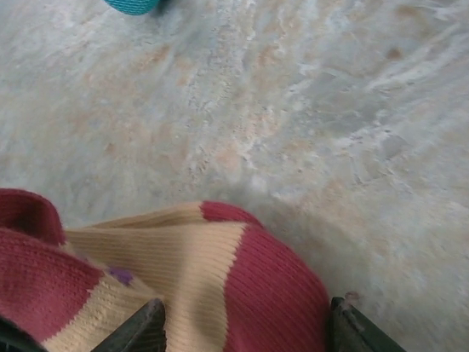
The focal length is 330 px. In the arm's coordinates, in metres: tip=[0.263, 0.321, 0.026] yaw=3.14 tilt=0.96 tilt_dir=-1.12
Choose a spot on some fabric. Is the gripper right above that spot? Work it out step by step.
Fabric: pixel (247, 305)
Where the gripper would land: (247, 317)
Gap right in the image ≈ 0.003 m
Gap up in the image ≈ 0.003 m
Image right, in the arm's axes = (cos(yaw), sin(yaw)) = (cos(3.14), sin(3.14)) = (-1.000, 0.002)
Image up, in the arm's axes = (-sin(yaw), cos(yaw)) = (-0.002, -1.000)
Move = gap right · image right + gap up · image up = 0.003 · (-1.000, 0.002) + 0.003 · (-0.002, -1.000) = (-0.003, -0.003) m
Goal = tip + move = (0.263, 0.321) + (-0.003, -0.003) = (0.260, 0.318) m
Distance to move = √((-0.003)² + (-0.003)²) = 0.004 m
Lined up (within 0.02 m)? 0.004 < 0.02, so yes
